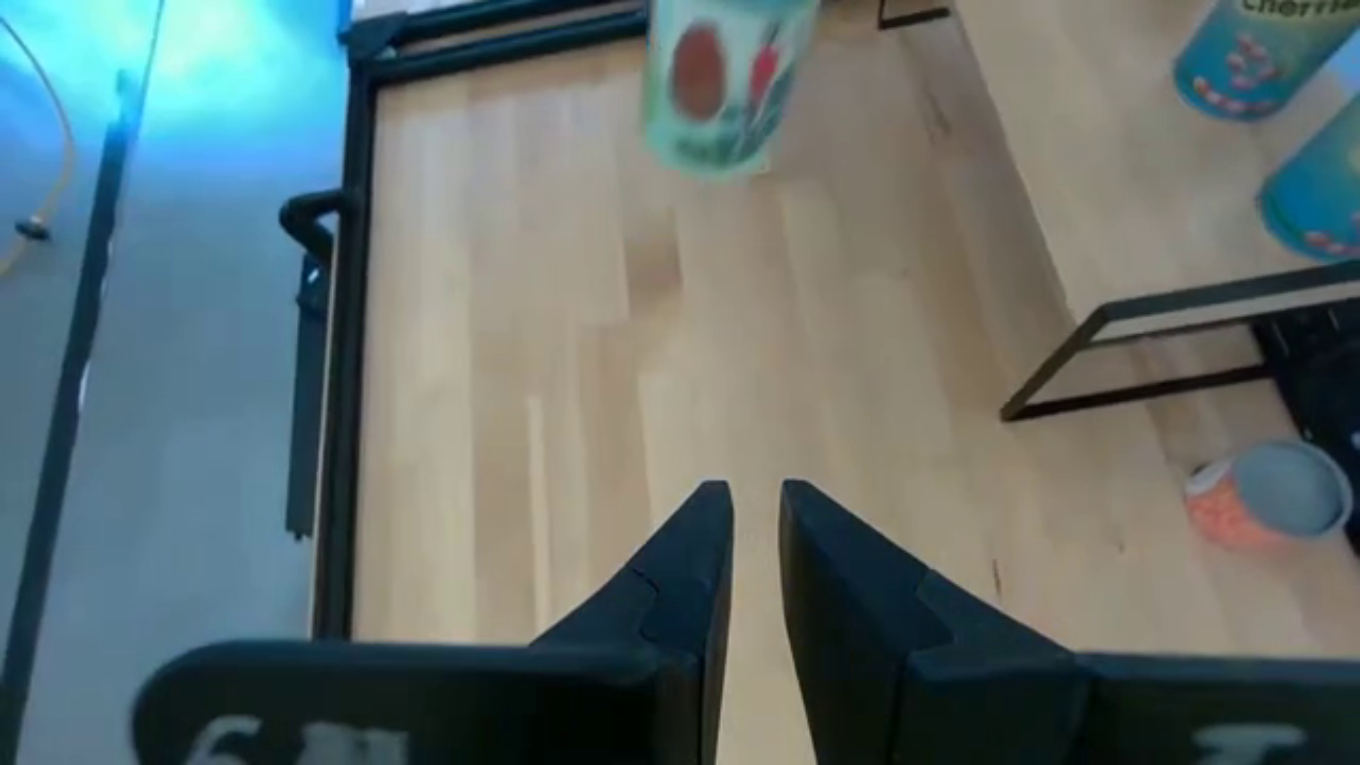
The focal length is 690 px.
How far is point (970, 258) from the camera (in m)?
0.565
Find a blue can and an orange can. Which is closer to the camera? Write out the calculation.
Blue can: at (1310, 192), depth ≈ 35.9 cm
Orange can: at (1267, 498), depth ≈ 42.6 cm
Depths: 35.9 < 42.6
Closer: blue can
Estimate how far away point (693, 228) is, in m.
0.609
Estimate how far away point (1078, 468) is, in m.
0.498
